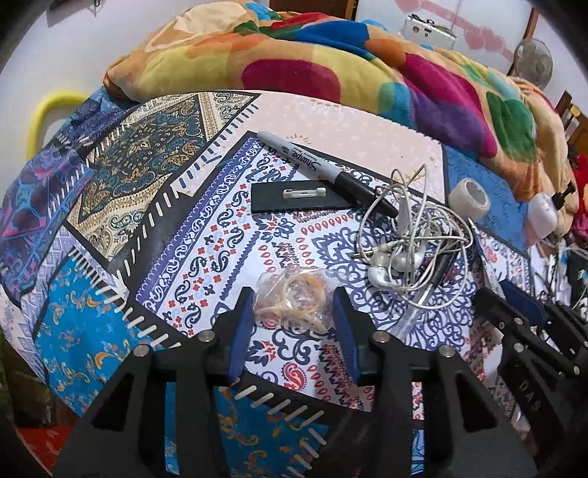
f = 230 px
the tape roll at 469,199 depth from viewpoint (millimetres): 144
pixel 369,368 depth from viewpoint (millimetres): 65
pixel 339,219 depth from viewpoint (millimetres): 154
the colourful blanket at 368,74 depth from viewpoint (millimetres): 242
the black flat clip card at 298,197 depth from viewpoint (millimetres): 158
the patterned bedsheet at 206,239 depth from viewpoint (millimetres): 142
